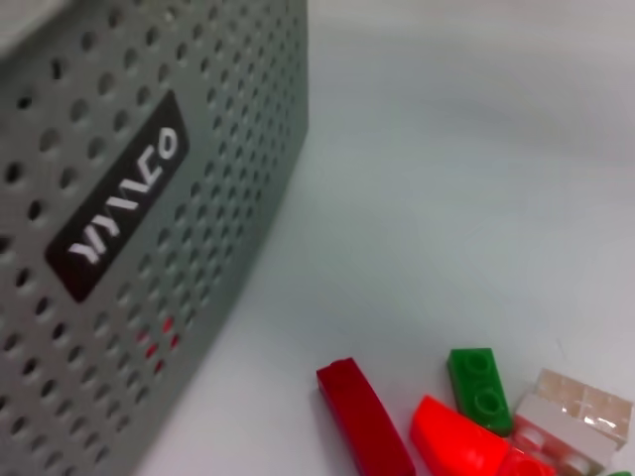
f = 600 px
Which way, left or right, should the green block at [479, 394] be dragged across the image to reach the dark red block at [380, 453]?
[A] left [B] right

[A]

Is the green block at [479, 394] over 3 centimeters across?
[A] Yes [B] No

[B]

